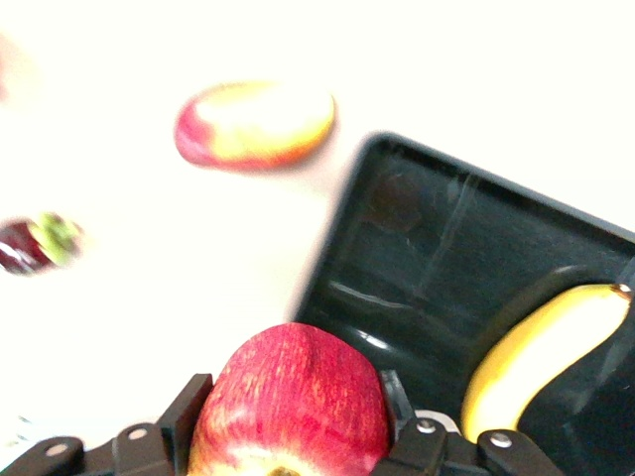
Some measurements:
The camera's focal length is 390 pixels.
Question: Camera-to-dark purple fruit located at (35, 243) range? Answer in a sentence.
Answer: I'd estimate 36.0 centimetres.

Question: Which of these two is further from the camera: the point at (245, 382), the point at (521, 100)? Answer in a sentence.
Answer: The point at (521, 100) is further.

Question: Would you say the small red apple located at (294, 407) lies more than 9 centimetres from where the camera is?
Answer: yes

